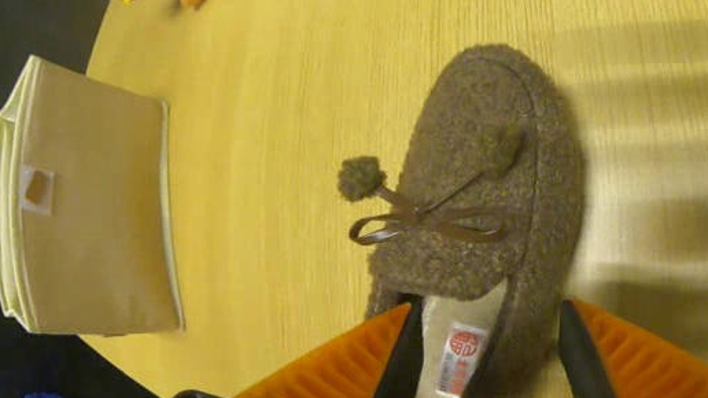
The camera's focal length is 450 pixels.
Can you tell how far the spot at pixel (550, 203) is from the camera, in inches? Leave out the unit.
6.8
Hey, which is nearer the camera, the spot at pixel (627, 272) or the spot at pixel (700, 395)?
spot at pixel (700, 395)
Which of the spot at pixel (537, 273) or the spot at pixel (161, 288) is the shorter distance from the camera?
spot at pixel (537, 273)
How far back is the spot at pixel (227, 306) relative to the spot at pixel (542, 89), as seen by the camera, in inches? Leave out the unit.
8.0
